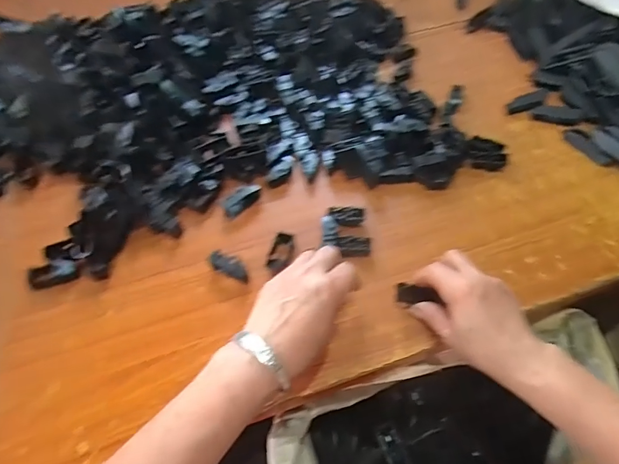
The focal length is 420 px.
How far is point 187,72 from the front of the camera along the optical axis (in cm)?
62.2

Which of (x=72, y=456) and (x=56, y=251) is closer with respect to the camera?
(x=72, y=456)

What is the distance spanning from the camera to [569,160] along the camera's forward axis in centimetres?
52.6

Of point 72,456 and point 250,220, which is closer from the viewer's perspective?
point 72,456

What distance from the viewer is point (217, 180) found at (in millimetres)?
549

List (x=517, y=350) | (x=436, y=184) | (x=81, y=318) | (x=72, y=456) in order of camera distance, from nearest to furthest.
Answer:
(x=517, y=350), (x=72, y=456), (x=81, y=318), (x=436, y=184)

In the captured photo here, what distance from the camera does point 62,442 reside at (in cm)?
39.6

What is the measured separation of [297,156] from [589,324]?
0.411 meters

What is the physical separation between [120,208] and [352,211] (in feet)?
0.859

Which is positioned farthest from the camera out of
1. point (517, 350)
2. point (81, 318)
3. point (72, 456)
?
point (81, 318)

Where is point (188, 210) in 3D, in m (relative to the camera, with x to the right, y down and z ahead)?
(-0.147, -0.027, 0.533)

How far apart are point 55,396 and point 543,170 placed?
59.9 centimetres

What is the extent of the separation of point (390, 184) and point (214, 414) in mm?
335

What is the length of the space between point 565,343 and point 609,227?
0.482 ft

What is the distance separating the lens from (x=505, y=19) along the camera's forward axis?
663 mm

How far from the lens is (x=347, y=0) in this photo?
27.06 inches

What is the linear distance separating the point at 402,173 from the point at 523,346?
258 mm

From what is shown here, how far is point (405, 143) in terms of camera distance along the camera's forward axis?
53.4 cm

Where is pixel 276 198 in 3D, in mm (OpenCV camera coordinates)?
(-41, -43, 540)

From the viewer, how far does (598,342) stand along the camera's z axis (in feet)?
1.467

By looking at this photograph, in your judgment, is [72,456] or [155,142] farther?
[155,142]

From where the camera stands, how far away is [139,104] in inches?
22.67

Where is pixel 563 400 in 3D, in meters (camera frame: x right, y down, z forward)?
(0.196, 0.130, 0.308)
